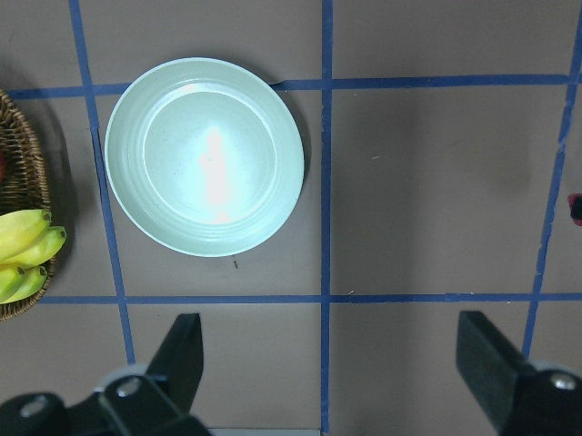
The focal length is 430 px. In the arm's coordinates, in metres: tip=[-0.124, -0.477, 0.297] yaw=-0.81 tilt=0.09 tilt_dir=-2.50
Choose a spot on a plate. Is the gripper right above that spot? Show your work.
Plate: at (205, 150)
Where the gripper would land: (318, 171)
Offset right in the image ≈ -0.115 m
Offset up in the image ≈ 0.024 m
Image right, in the arm's axes = (cos(yaw), sin(yaw)) = (cos(-0.81), sin(-0.81)) = (0.689, -0.724)
Image up, in the arm's axes = (-sin(yaw), cos(yaw)) = (0.724, 0.689)
Move = offset right × image right + offset up × image up = -0.115 × (0.689, -0.724) + 0.024 × (0.724, 0.689) = (-0.062, 0.100) m
Goal = tip + move = (-0.124, -0.477) + (-0.062, 0.100) = (-0.186, -0.377) m
Distance to move = √((-0.062)² + 0.100²) = 0.118 m
Lined up (within 0.02 m)? 0.118 ≥ 0.02, so no
